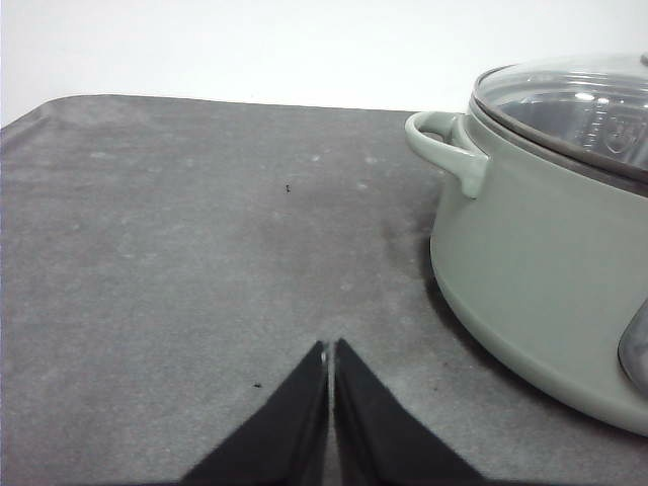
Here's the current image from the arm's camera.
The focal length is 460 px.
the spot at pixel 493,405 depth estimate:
26 centimetres
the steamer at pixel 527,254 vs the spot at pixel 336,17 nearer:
The steamer at pixel 527,254
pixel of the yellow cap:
No yellow cap in view
